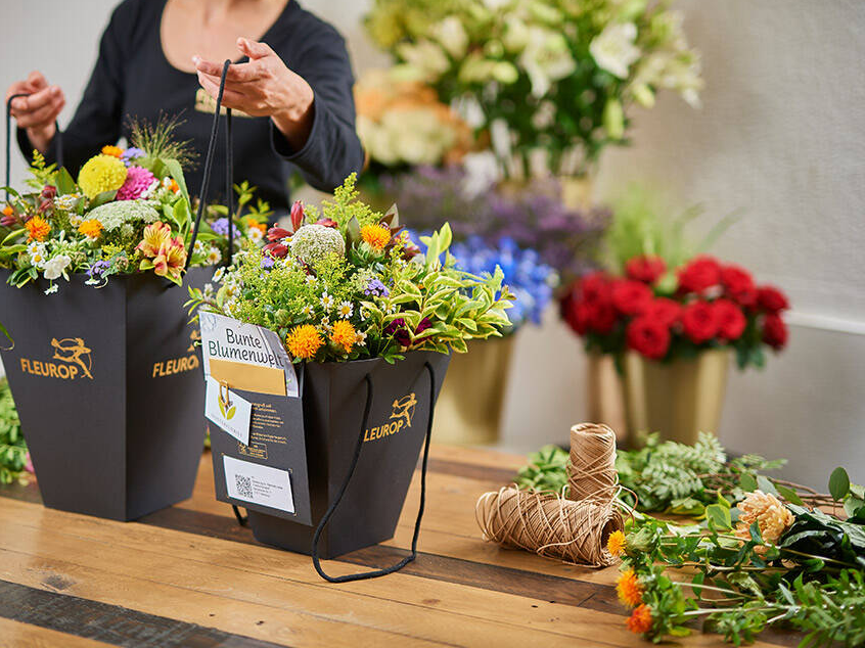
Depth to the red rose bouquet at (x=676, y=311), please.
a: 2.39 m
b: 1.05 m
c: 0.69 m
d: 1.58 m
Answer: a
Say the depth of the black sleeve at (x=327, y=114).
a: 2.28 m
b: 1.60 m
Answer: b
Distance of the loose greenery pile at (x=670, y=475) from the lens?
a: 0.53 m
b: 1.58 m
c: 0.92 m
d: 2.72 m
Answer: b
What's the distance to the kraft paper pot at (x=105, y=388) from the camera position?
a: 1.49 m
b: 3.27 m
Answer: a
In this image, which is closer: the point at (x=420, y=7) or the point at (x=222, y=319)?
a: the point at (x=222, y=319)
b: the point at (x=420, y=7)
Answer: a
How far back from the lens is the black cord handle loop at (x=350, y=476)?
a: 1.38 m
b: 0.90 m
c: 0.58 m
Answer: a
